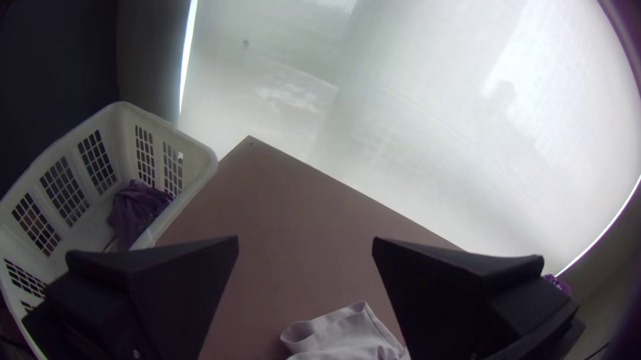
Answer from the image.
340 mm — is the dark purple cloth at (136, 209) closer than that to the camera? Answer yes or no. no
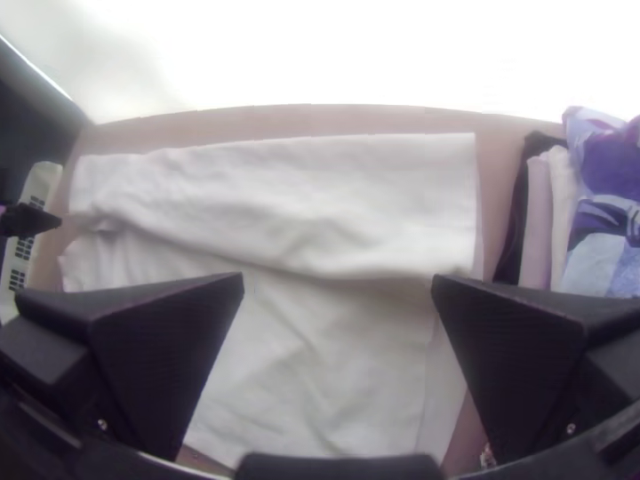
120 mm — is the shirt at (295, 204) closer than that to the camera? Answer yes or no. no
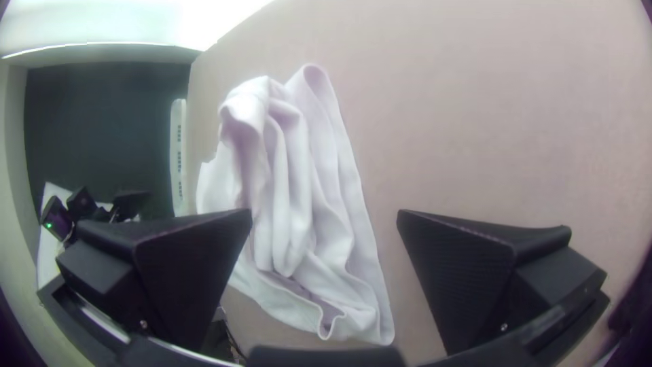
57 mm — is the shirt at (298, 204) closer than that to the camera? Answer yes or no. no
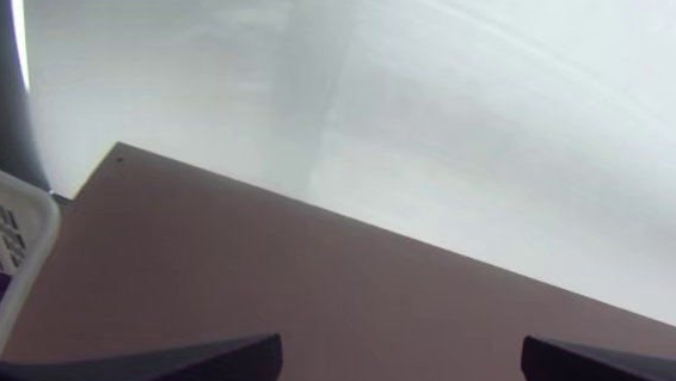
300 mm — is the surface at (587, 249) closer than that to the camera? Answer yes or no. no
